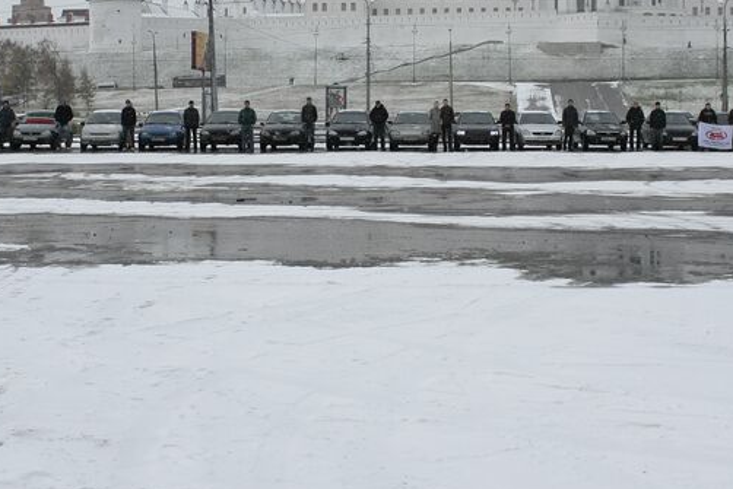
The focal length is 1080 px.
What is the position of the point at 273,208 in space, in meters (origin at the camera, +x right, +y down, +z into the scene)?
(-1.42, -0.56, 16.49)

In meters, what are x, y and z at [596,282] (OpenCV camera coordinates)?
(2.03, 0.33, 9.67)

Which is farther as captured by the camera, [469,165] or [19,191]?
[469,165]

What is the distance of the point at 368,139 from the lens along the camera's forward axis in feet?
120

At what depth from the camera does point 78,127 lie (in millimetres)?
45721

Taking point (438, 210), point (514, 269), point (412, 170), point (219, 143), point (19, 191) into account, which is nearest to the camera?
point (514, 269)

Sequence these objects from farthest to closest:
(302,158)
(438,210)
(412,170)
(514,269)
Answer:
(302,158), (412,170), (438,210), (514,269)

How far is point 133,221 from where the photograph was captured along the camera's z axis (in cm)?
1459

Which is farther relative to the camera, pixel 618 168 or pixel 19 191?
pixel 618 168

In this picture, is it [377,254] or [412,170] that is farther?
[412,170]

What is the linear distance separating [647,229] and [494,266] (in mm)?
3923

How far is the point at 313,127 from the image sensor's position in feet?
119

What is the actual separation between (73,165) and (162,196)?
10445 mm

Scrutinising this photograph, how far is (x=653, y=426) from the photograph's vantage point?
18.1ft

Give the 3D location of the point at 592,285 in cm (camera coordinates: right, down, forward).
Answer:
(196, 35, 951)

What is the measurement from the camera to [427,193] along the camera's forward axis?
63.2ft

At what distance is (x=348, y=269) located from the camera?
10.4 meters

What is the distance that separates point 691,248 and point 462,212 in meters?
4.48

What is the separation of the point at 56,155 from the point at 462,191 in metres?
18.8

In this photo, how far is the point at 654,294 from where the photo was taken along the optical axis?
29.7 feet

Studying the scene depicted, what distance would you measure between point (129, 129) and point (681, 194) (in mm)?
22672

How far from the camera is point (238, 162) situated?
95.6ft

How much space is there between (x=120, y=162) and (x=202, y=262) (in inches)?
755
